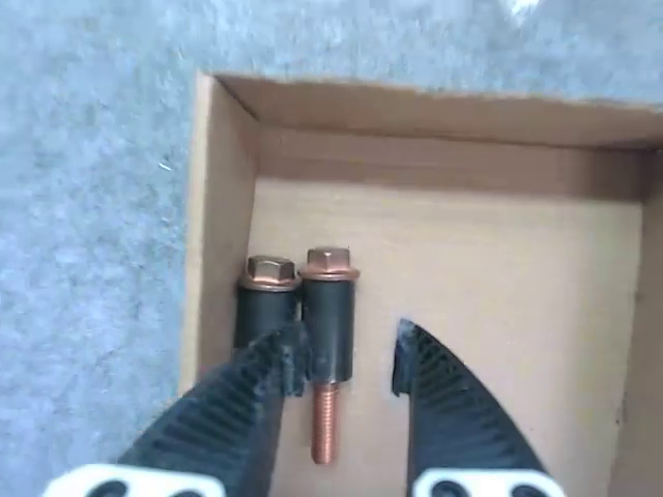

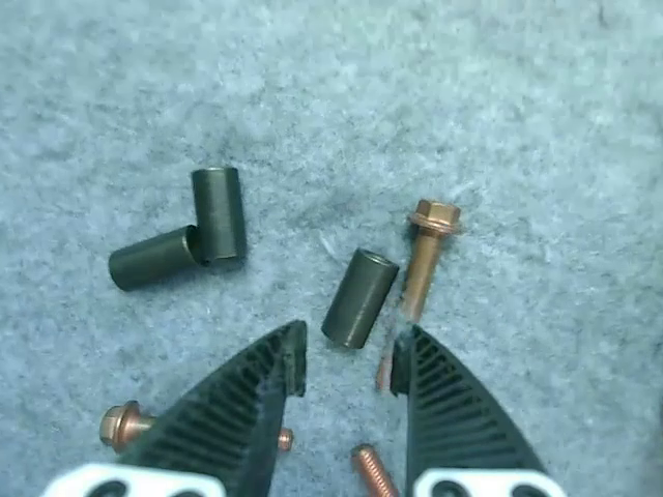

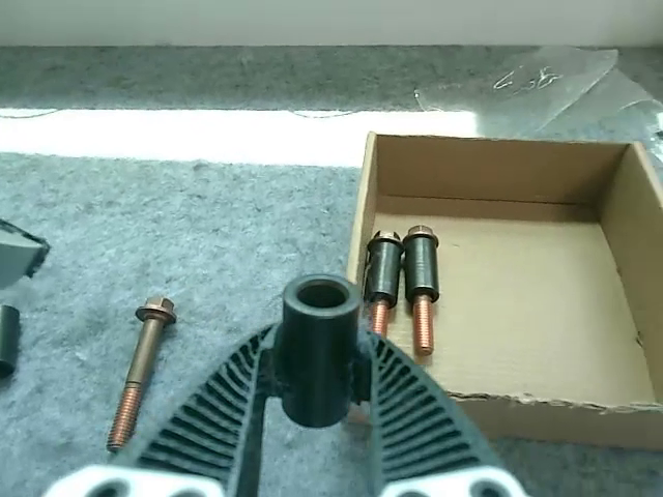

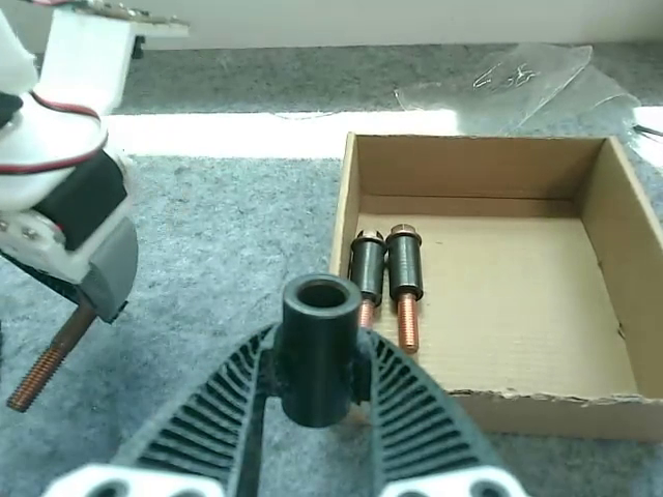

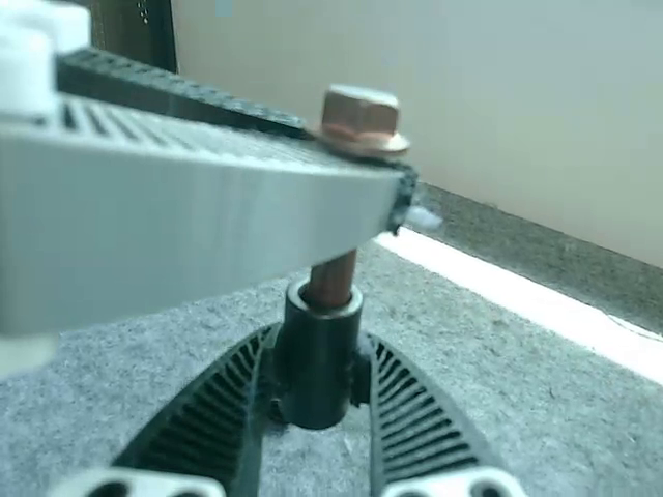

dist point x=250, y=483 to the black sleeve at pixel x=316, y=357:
0.033 metres
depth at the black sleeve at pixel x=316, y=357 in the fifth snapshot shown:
0.109 metres
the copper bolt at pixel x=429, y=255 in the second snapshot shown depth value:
0.168 metres
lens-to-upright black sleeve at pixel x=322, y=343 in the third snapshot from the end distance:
0.101 metres
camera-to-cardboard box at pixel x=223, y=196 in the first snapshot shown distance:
0.127 metres
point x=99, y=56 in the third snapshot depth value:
0.440 metres
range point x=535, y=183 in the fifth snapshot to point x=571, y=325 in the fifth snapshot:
0.169 metres
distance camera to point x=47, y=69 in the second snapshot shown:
0.196 metres
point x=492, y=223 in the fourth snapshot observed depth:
0.289 metres
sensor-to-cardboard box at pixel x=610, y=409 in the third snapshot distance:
0.169 metres
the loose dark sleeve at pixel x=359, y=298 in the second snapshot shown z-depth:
0.168 metres
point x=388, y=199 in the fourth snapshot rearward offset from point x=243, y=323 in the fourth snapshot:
0.055 metres
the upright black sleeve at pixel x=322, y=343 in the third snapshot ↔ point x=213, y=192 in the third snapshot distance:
0.238 metres
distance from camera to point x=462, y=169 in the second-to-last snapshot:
0.285 metres
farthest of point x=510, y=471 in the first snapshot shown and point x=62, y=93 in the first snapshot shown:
Point x=62, y=93 in the first snapshot shown
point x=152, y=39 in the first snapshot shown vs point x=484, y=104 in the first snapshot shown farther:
Point x=152, y=39 in the first snapshot shown
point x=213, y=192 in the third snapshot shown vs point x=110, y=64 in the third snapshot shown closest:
Point x=213, y=192 in the third snapshot shown
